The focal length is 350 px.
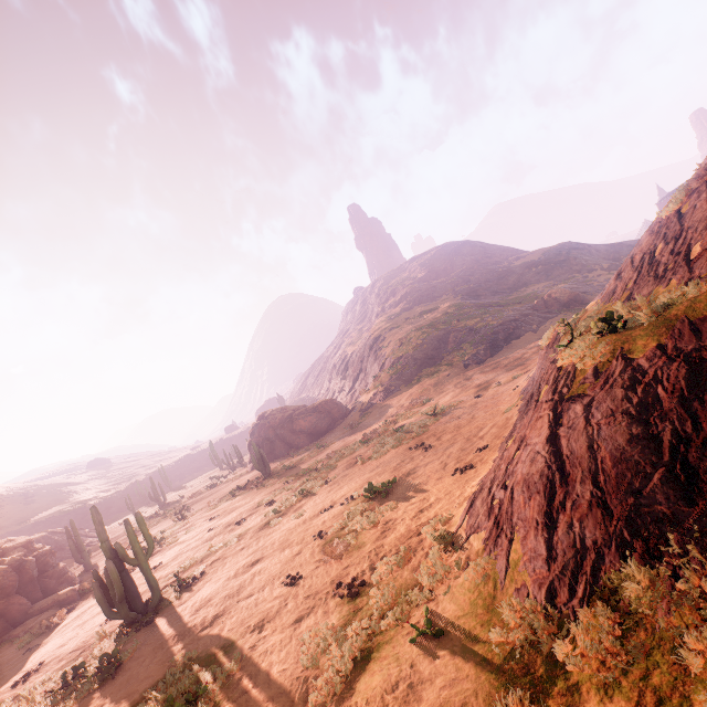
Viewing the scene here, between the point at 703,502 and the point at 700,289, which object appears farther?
the point at 700,289

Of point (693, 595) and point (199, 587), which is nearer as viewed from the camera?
point (693, 595)

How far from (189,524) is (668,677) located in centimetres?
2512

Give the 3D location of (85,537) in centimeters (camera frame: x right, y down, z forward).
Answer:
(-2638, 1811, 3481)

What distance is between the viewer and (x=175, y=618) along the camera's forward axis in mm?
10266

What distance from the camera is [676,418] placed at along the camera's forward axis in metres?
4.82

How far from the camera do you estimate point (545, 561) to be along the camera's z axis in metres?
5.14

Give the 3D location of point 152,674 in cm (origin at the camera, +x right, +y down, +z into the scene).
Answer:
(-449, 719, 792)

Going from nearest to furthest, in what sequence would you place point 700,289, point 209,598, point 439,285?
point 700,289
point 209,598
point 439,285

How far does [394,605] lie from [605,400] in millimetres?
5143

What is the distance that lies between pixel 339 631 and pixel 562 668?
3.82 meters

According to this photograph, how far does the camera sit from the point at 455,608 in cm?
570

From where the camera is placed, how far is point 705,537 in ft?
13.4

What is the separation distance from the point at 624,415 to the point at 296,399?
7660 centimetres

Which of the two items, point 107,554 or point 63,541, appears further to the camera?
point 63,541

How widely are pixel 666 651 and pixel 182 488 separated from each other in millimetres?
60054

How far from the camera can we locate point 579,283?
4809 cm

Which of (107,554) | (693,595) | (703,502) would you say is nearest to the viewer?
(693,595)

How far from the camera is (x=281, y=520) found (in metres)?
14.8

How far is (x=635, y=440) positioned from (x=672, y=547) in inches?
53.8

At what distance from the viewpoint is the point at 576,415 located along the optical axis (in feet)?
19.5

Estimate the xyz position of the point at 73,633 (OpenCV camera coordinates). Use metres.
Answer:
(-10.07, 10.07, 12.71)

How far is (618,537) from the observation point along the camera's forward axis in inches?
182
